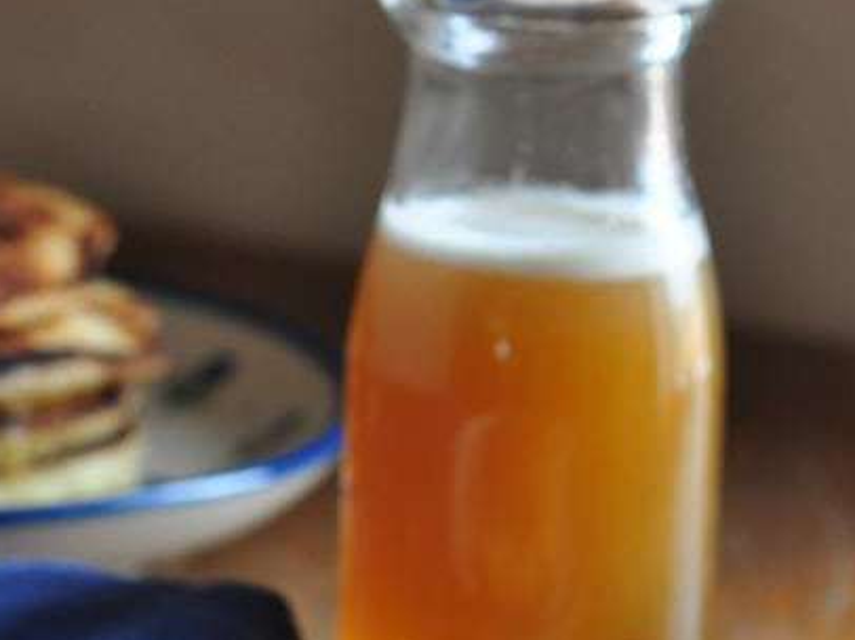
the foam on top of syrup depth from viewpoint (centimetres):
80.2
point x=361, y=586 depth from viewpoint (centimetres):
83.5
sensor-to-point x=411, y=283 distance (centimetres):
81.0
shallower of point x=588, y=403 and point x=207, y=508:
point x=588, y=403
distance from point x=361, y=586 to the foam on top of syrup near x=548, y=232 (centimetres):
8.4
